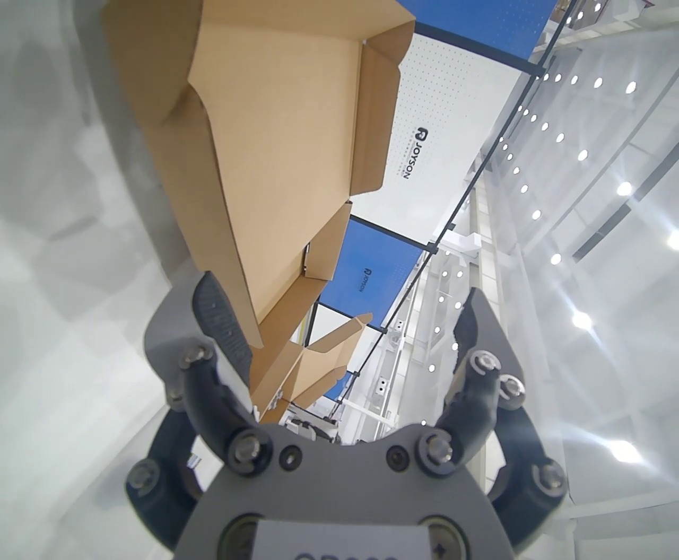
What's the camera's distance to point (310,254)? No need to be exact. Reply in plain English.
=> In camera coordinates, point (310,254) has a depth of 20 in.
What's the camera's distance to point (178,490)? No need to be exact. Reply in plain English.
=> In camera coordinates, point (178,490) has a depth of 3 in.
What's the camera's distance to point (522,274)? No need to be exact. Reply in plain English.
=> In camera coordinates, point (522,274) has a depth of 192 in.
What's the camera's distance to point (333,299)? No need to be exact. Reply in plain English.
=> In camera coordinates, point (333,299) has a depth of 130 in.
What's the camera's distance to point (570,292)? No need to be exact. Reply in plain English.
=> In camera coordinates, point (570,292) has a depth of 154 in.
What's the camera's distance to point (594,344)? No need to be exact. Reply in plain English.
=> In camera coordinates, point (594,344) has a depth of 131 in.
